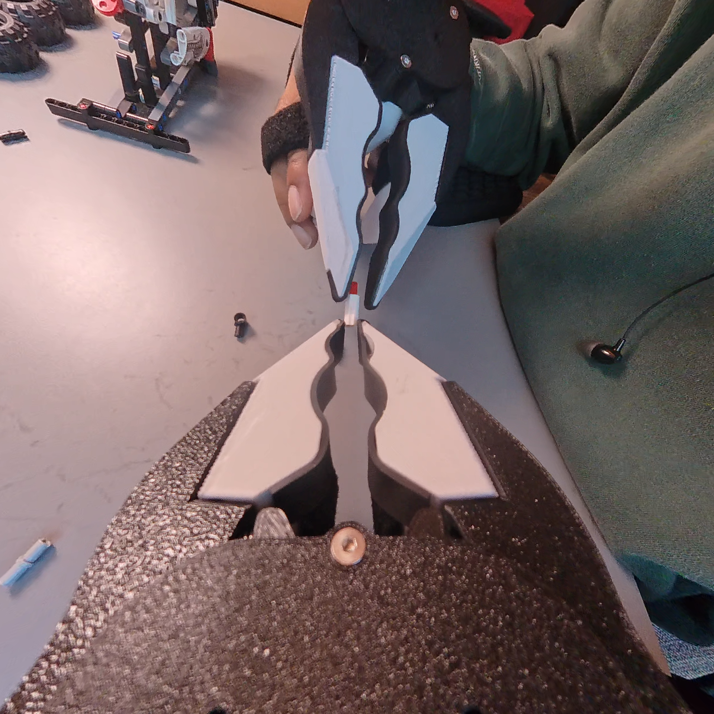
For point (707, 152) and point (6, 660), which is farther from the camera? Farther: point (707, 152)
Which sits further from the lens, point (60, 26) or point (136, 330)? Farther: point (60, 26)
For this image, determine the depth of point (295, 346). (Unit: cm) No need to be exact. Somewhere near 20 cm.
